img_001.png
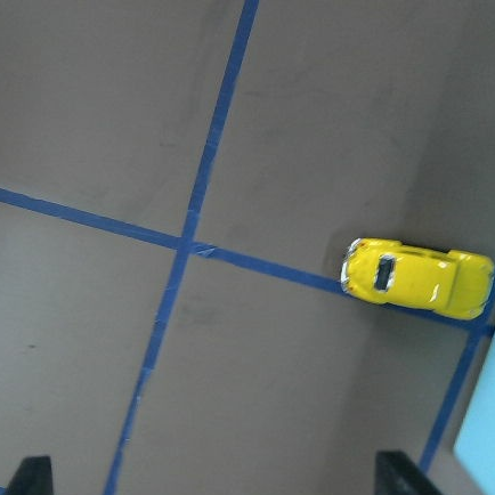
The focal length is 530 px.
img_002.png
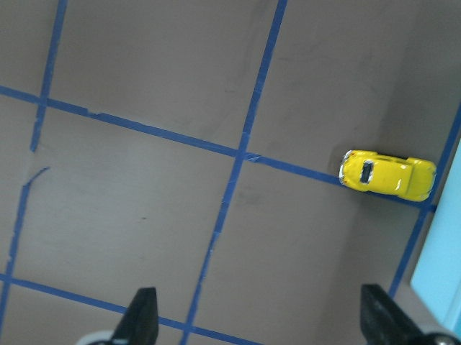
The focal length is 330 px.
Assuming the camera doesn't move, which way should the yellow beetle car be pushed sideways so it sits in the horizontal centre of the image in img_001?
left
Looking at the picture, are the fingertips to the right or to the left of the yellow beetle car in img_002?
left
